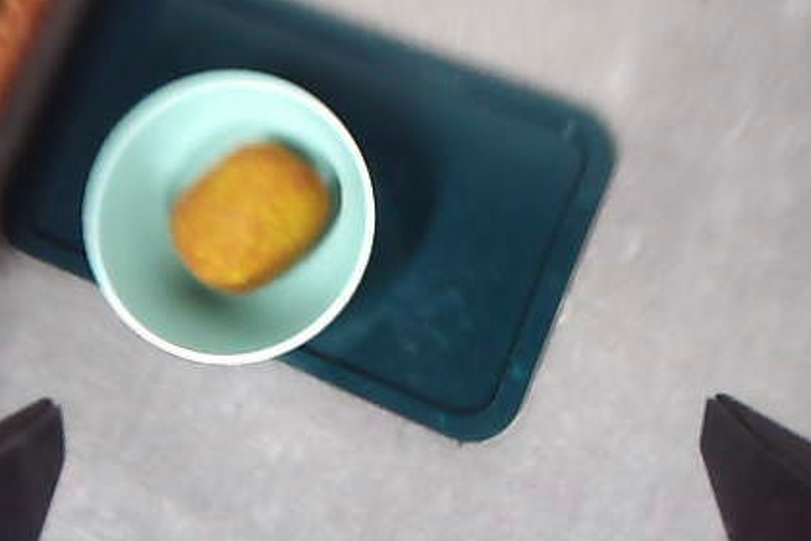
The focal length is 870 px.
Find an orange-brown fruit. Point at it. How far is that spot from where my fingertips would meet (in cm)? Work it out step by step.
Where the fingertips would meet: at (389, 425), depth ≈ 12.3 cm
Orange-brown fruit: at (251, 213), depth ≈ 37.0 cm
Ahead = object depth − fingertip depth = 37.0 − 12.3 = 24.7 cm
Right of the fingertips ≈ -5.6 cm
Down from the fingertips ≈ -3.1 cm
Distance = √(ahead² + right² + down²) = √(24.7² + (-5.6)² + (-3.1)²) = 25.5 cm
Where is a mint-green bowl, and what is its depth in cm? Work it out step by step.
Position in the image: (130, 261)
Edges: (228, 70), (228, 364)
Span in pixels = 364 − 70 = 294 px
True span ≈ 12.2 cm
Distance = focal length × true span / span in pixels = 870 × 12.2 / 294 = 36.1 cm
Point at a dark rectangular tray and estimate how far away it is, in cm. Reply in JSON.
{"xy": [501, 219], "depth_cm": 40.5}
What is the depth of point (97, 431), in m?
0.409
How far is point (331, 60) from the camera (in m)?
0.425
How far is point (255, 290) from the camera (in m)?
0.399
